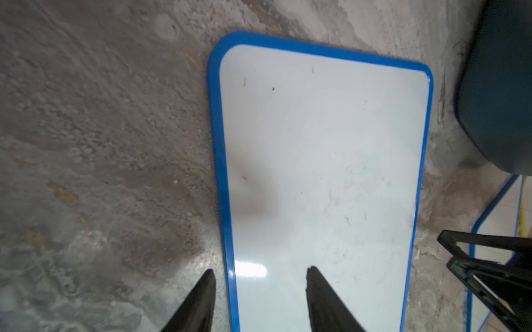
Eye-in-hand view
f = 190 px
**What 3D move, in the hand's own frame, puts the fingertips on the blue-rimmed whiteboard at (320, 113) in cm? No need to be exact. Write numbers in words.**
Right by four centimetres, up by six centimetres and forward by seven centimetres.

